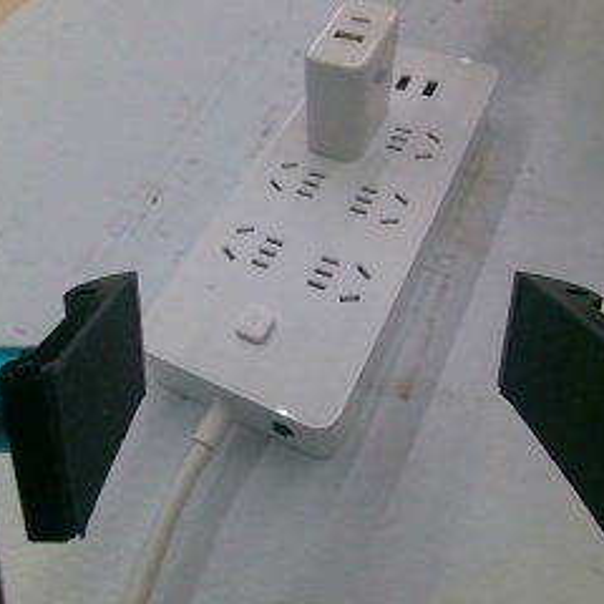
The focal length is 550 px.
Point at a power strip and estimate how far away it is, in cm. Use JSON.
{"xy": [268, 315], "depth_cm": 20.3}
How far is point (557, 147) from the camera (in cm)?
28.5
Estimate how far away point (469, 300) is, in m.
0.234
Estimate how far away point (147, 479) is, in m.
0.204
